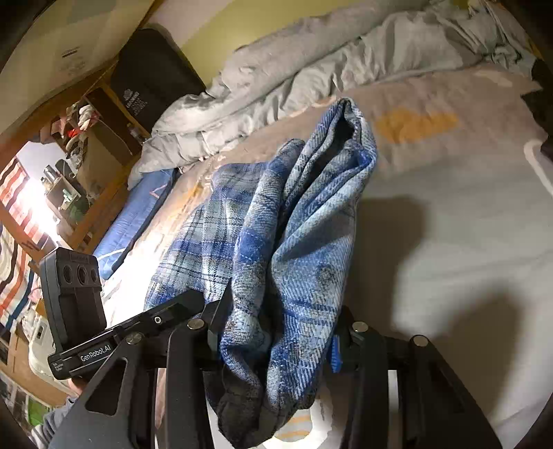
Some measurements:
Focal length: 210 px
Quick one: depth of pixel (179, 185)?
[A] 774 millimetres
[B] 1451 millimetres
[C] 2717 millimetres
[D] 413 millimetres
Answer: A
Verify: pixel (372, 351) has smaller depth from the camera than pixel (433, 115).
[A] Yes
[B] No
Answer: A
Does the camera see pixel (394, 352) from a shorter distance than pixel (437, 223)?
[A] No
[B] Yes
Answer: B
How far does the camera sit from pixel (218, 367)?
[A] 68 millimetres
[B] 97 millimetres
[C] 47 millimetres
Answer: A
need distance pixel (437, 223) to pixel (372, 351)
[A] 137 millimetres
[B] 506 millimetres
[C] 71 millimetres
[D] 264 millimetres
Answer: A
